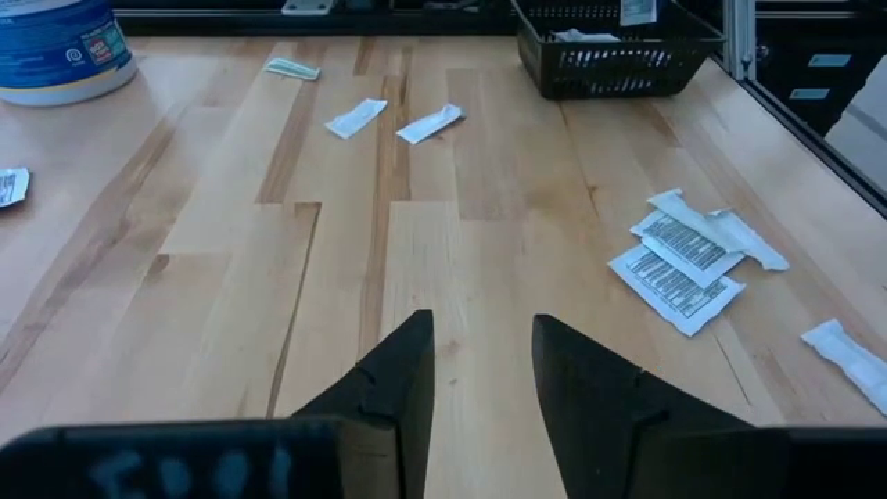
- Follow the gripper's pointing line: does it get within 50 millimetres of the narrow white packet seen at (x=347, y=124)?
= no
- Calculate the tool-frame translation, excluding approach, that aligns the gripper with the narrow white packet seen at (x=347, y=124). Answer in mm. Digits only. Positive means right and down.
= [-90, -31]
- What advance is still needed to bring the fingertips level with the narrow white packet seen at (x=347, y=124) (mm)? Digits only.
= 269
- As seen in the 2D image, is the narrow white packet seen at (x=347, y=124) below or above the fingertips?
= above
